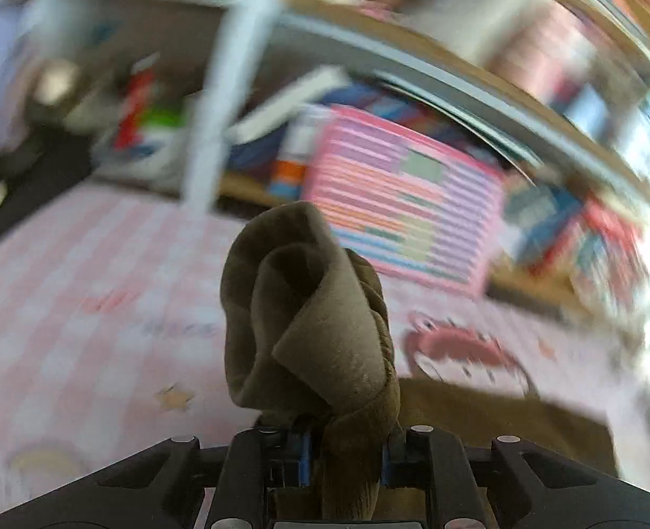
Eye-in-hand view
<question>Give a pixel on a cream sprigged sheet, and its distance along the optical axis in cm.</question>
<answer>I'd need a view that shows the cream sprigged sheet, and this one doesn't.</answer>
<question>From where this photo was taken, how far away is the white post? Reply in plain English.</question>
<answer>Approximately 49.0 centimeters.</answer>
<question>What depth does the camera see the surface at (462,152) at? Reply in plain English.</question>
<answer>It's 60.4 centimeters away.</answer>
<question>The surface at (526,438) or the surface at (46,425), which one's closer? Reply in plain English.</question>
<answer>The surface at (46,425) is nearer.</answer>
